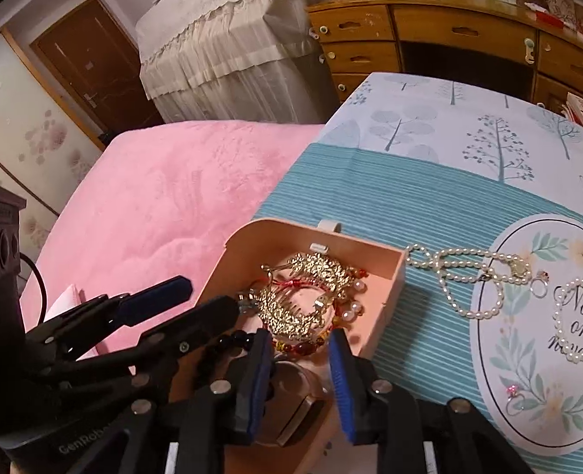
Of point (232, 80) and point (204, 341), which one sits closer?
point (204, 341)

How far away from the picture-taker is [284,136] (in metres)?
0.58

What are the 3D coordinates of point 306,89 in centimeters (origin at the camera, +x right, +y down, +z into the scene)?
(6.3, -67.8, 108.3)

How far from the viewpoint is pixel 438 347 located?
150mm

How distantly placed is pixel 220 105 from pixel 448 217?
1.51 meters

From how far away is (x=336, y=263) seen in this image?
7.85 inches

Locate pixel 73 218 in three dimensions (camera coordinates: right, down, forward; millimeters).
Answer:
(-1123, -133, 1030)

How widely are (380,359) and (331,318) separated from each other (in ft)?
0.15

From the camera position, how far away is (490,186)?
0.20 metres

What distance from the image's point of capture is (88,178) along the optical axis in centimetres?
126.9

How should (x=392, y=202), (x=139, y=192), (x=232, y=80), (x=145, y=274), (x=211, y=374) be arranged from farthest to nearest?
(x=232, y=80) > (x=139, y=192) > (x=145, y=274) > (x=392, y=202) > (x=211, y=374)

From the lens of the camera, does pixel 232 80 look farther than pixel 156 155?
Yes

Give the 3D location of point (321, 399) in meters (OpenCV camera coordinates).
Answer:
(0.019, 0.104, 0.148)

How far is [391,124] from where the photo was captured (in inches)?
11.37

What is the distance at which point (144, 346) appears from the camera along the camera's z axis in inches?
3.59

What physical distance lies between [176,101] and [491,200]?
1.98 m

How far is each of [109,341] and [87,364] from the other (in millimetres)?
520

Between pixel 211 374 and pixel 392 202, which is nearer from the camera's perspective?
pixel 211 374

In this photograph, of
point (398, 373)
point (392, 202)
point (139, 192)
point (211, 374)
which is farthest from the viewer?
point (139, 192)

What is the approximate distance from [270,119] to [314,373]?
1402mm

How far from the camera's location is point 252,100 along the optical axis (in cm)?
127.8

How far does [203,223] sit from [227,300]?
0.42 m

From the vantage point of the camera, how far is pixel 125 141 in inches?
47.33
